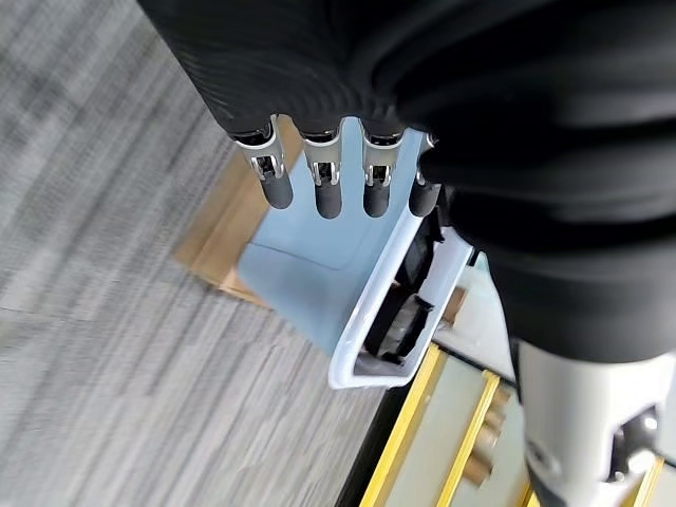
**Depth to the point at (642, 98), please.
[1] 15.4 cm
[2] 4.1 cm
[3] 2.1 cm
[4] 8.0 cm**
2

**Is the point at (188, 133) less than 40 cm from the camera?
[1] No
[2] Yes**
1

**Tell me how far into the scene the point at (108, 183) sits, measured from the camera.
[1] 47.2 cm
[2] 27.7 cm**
1

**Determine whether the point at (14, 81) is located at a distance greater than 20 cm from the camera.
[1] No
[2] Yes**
2

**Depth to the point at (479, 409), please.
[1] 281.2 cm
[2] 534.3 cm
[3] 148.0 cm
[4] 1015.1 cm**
3

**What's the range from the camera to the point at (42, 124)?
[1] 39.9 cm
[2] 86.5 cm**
1

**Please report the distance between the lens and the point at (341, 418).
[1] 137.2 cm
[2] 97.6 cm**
1

